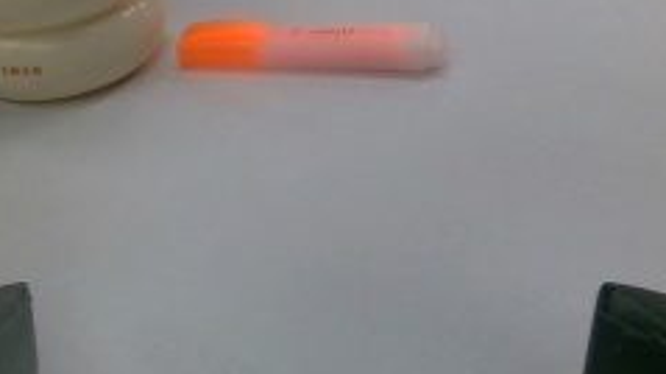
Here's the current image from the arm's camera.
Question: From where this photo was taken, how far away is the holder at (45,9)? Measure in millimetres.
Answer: Around 241 millimetres.

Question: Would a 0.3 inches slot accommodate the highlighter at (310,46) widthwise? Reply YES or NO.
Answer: NO.

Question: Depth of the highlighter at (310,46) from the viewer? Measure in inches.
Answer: Around 10.4 inches.

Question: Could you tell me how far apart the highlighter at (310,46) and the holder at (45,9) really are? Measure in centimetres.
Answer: roughly 11.1 centimetres

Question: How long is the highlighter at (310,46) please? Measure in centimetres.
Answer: I'd say 11.9 centimetres.

